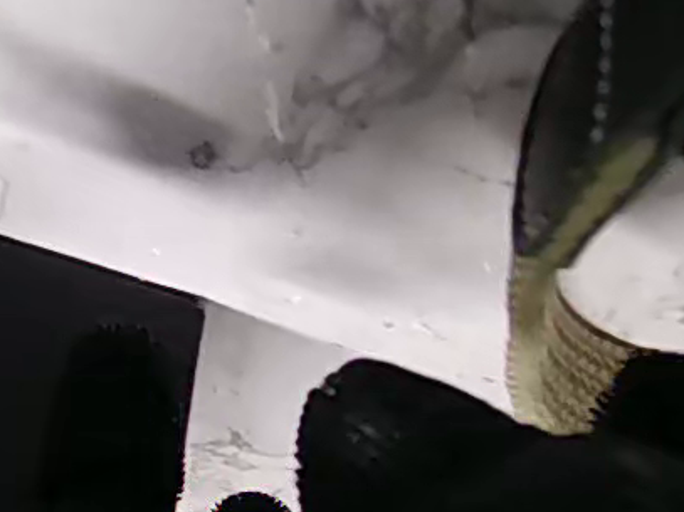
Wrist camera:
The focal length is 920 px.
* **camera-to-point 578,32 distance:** 13 cm
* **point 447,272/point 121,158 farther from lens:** Point 447,272
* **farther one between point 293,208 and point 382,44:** Point 293,208
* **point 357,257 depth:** 19 cm
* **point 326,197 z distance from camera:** 17 cm
